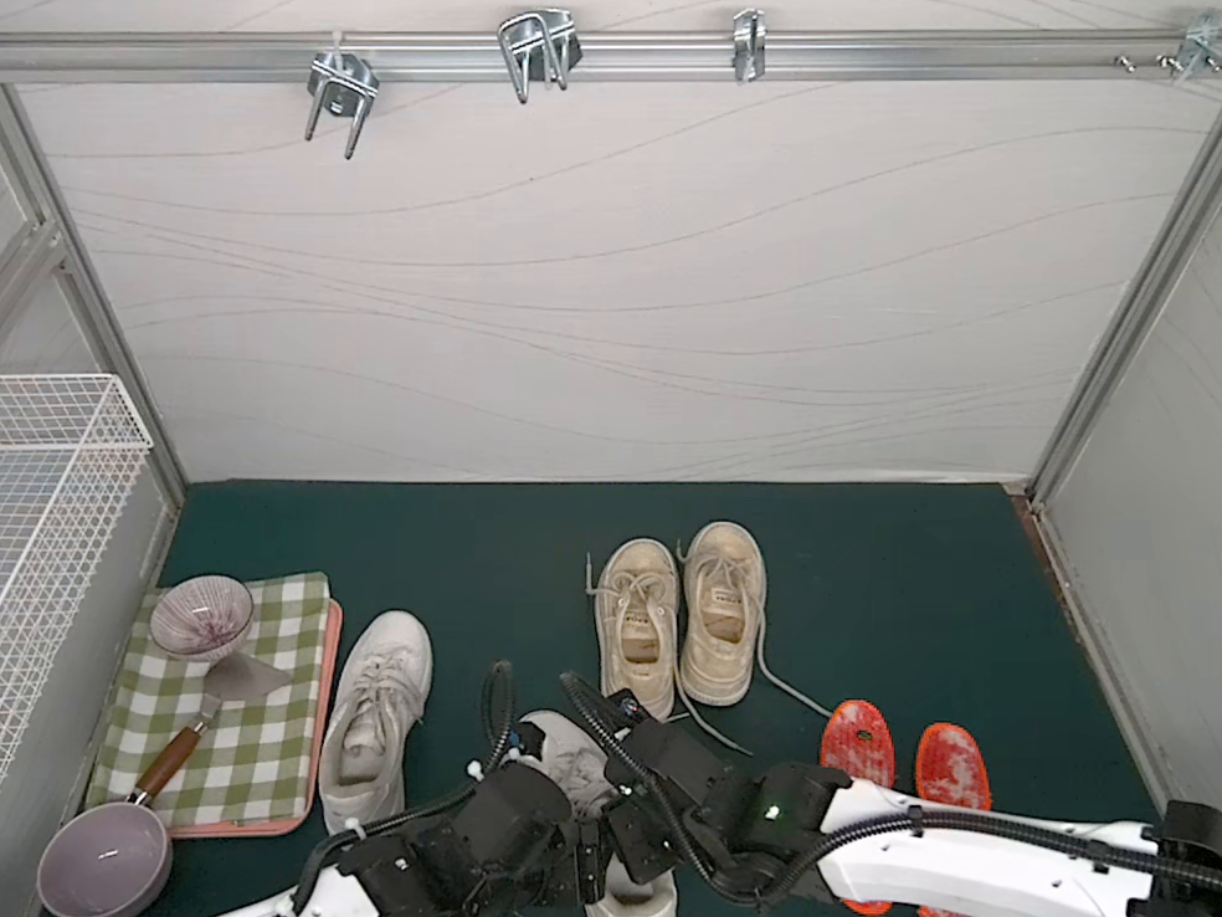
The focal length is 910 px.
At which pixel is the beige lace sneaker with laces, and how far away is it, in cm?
(725, 584), 105.2 cm
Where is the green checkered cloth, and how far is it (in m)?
(257, 763), 0.966 m
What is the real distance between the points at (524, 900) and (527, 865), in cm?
5.7
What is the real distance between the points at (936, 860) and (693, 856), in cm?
16.5
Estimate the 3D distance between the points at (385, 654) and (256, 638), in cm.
19.7
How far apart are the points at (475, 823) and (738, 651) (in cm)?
42.9
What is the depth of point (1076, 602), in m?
1.17
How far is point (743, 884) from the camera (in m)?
0.58
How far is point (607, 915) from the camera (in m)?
0.79
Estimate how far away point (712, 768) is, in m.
0.64
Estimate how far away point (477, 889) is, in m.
0.62
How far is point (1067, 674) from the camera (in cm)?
107.2
